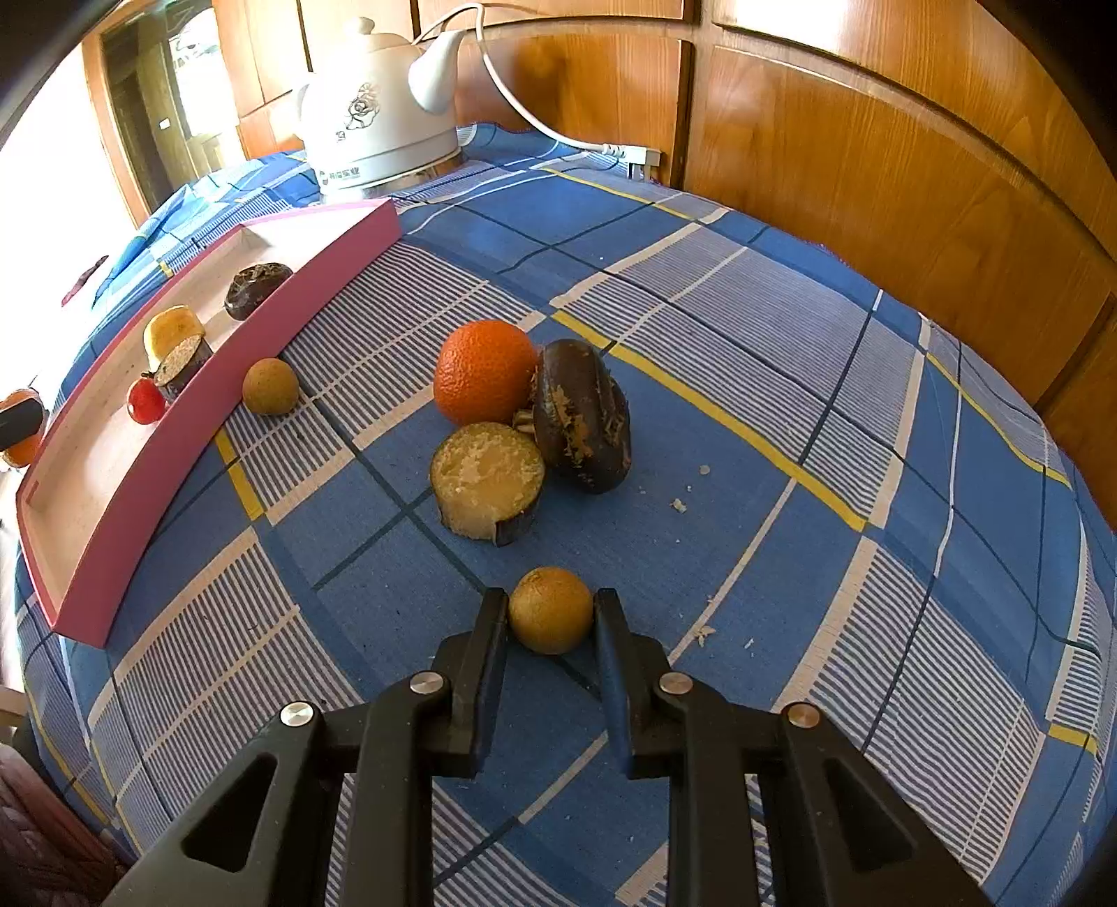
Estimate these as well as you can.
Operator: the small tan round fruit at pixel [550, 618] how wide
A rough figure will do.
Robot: 2 cm.
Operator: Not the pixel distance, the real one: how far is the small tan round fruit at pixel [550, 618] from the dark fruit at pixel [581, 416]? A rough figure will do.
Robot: 5 cm.
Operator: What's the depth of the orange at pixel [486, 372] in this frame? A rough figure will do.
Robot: 13 cm.
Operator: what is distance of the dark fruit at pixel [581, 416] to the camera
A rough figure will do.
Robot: 11 cm.
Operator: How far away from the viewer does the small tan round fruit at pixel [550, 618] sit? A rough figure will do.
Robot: 11 cm.
